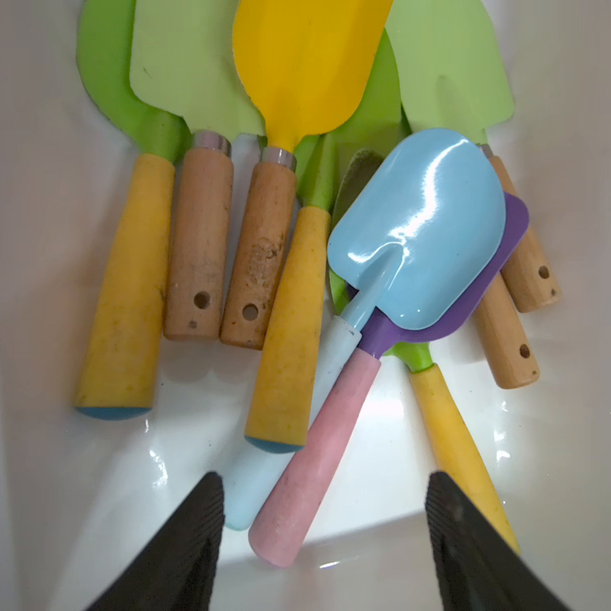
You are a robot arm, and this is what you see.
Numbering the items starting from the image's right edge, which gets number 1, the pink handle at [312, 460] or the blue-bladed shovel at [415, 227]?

the blue-bladed shovel

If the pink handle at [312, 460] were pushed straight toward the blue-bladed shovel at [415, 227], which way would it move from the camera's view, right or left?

right

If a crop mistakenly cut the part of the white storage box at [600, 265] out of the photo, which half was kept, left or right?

left

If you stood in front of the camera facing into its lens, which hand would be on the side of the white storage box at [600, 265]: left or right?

left

